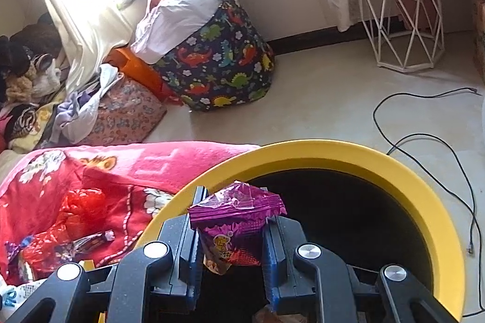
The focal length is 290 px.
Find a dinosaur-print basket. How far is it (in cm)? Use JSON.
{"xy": [224, 65], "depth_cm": 121.0}
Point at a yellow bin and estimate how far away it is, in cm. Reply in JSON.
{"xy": [309, 172], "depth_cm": 26.0}
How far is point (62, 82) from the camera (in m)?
1.65
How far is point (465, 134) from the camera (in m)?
0.67
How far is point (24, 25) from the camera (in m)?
1.97
